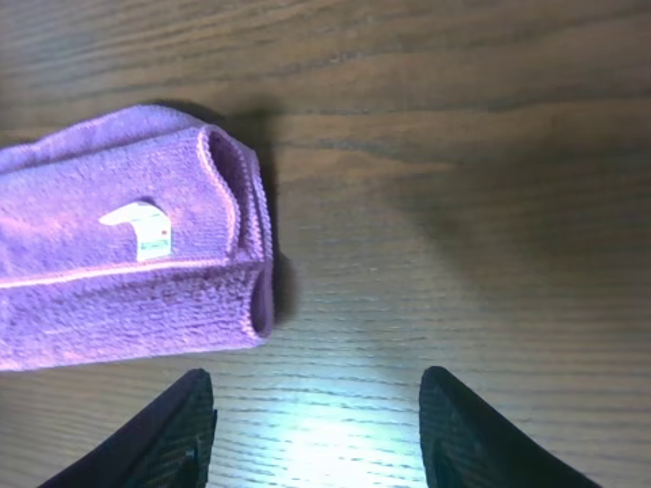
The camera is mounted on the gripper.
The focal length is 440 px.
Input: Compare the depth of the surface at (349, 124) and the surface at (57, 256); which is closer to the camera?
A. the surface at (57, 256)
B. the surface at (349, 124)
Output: B. the surface at (349, 124)
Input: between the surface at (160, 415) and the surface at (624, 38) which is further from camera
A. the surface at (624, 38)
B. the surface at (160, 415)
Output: A. the surface at (624, 38)
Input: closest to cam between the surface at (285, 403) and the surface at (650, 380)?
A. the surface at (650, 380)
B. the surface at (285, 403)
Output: A. the surface at (650, 380)
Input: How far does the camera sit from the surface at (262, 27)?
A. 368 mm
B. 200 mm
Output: B. 200 mm
